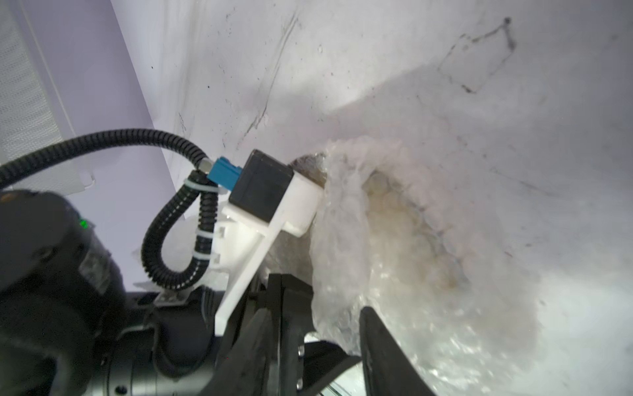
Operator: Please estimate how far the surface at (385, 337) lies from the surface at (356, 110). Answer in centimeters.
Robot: 11.0 centimeters.
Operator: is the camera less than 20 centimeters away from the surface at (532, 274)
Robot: Yes.
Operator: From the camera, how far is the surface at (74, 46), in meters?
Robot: 0.408 meters.
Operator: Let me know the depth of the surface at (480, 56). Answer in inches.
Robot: 3.5 inches.
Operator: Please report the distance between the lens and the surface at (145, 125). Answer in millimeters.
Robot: 475 millimeters.
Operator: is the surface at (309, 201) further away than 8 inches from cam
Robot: No.
